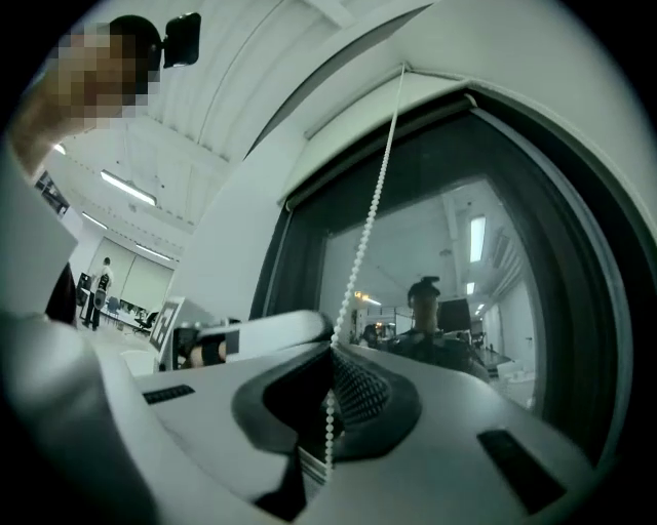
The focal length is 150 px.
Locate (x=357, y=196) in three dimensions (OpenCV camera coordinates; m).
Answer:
(0.073, -0.171, 0.381)

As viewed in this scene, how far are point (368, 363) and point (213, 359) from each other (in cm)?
12.3

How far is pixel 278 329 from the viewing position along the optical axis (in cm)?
10.2

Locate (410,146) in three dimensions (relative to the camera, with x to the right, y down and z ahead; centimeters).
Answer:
(19.8, -28.6, 30.3)

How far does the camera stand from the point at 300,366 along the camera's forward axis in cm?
6.9

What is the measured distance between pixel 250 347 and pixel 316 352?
0.050 m

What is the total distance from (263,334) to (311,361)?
4.5 centimetres

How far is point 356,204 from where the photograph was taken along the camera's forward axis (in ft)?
1.231

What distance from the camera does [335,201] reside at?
17.07 inches

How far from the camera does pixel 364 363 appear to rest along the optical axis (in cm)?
7.0

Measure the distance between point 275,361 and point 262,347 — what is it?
3.2cm

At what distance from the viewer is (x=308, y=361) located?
7.5cm

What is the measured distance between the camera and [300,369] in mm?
69

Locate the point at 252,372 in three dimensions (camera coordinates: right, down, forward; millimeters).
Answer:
(-37, 53, 60)

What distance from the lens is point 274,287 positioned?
47.2 cm

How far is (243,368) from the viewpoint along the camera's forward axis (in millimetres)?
63
